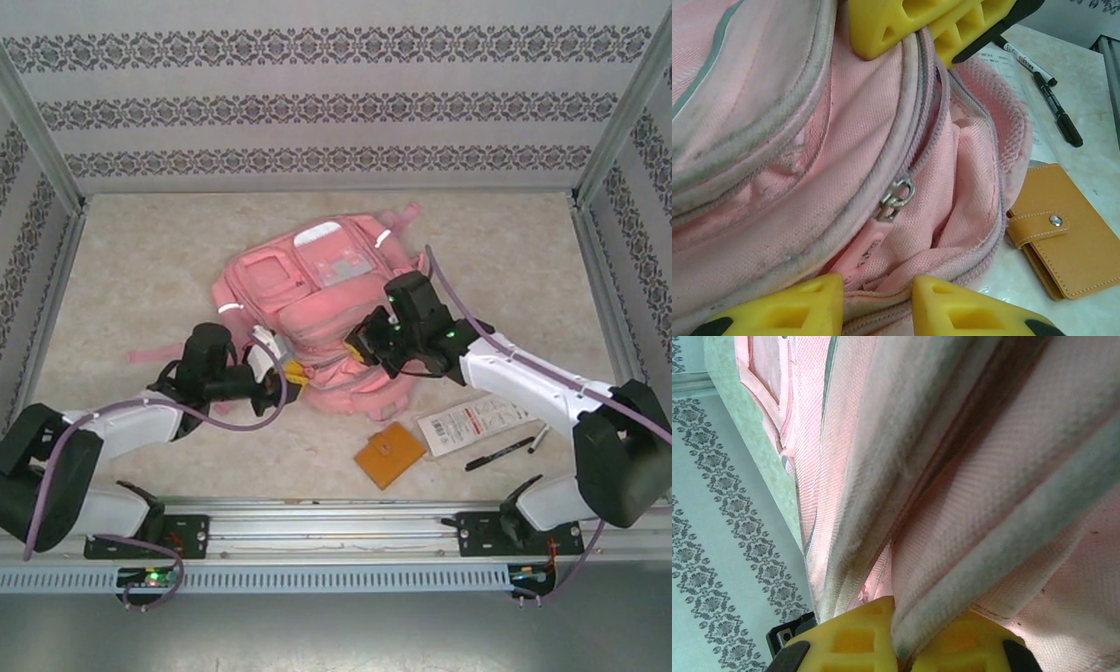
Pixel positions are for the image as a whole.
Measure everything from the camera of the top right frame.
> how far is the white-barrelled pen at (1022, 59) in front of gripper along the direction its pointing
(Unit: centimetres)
38.6
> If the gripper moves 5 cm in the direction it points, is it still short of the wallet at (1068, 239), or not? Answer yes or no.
Yes
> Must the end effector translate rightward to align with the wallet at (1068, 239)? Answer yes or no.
Yes
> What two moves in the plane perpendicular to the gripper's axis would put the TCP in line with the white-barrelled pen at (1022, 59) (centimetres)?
right: 20.8 / up: 4.5
